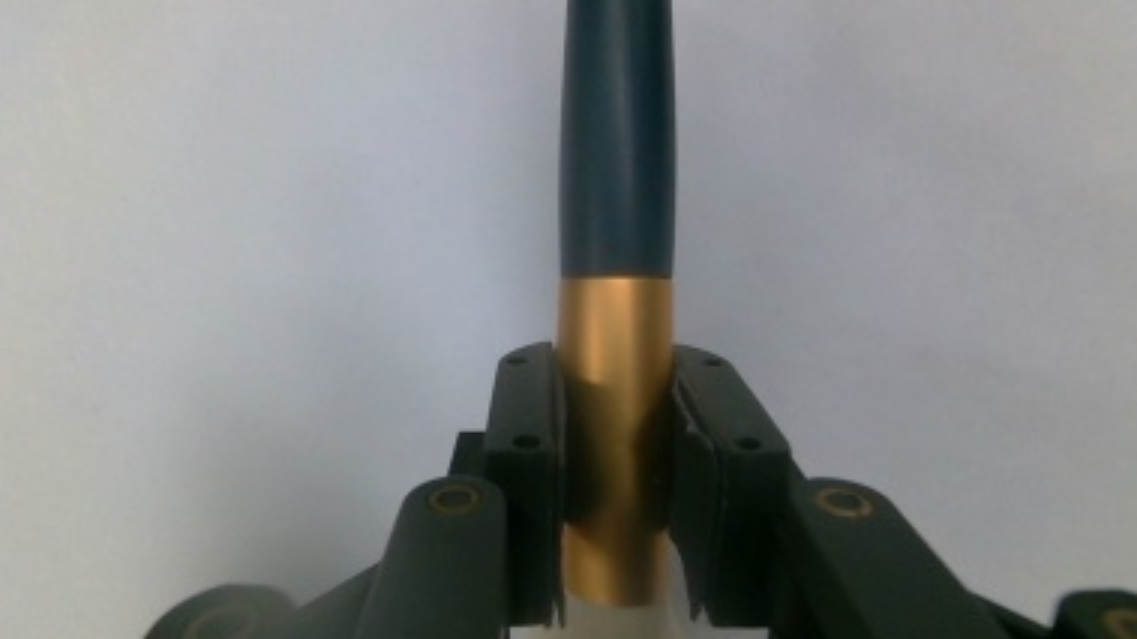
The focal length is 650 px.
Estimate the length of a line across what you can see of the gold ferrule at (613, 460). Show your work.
Physical span ≈ 4.3 cm
Edges: (613, 277), (613, 604)
Span in pixels = 604 - 277 = 327 px
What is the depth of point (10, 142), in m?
0.17
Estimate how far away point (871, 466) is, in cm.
13.3
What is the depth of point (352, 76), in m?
0.16
